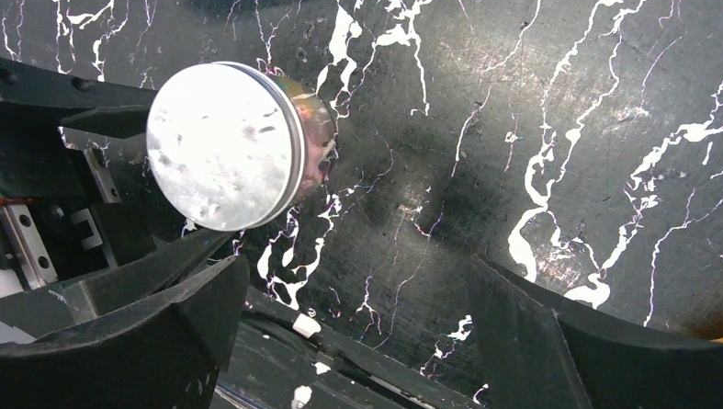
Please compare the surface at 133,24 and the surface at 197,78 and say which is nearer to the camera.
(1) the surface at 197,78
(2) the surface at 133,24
(1) the surface at 197,78
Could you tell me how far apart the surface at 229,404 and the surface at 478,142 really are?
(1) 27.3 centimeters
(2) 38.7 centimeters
(1) 27.3 centimeters
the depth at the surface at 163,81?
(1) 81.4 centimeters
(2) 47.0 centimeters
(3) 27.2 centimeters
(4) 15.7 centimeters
(3) 27.2 centimeters
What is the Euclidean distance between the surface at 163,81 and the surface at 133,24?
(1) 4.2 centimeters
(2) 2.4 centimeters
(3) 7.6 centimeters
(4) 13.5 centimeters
(1) 4.2 centimeters
